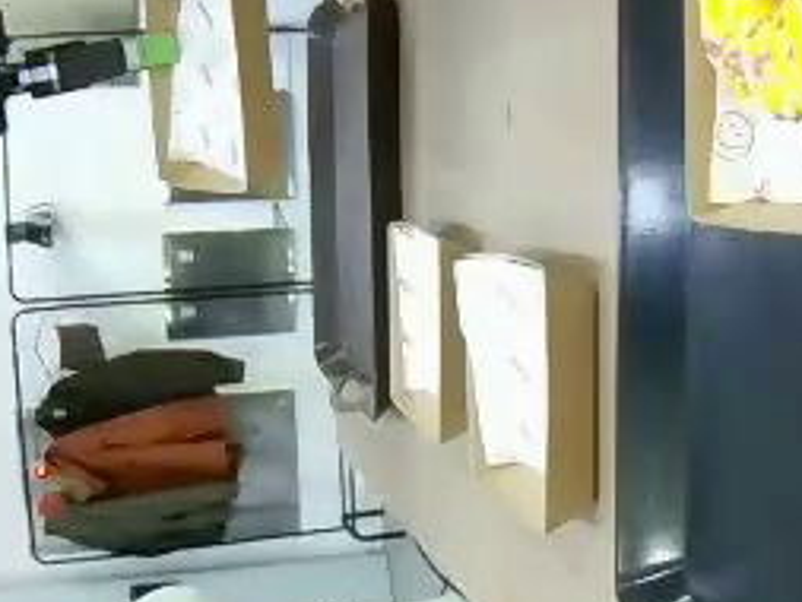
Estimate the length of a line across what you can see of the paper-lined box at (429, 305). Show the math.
Actual span: about 15.0 cm
Opposite edges: (429, 232), (429, 438)
Span in pixels = 438 - 232 = 206 px
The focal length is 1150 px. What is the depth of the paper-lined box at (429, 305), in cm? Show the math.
Distance from the camera = focal length * actual span / span in pixels = 1150 * 15.0 / 206 = 83.7 cm
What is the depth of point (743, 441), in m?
0.460
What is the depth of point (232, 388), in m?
4.385
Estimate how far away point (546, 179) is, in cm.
65.3
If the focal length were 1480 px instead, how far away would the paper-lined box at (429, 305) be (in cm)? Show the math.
Distance from the camera = focal length * actual span / span in pixels = 1480 * 15.0 / 206 = 107.8 cm
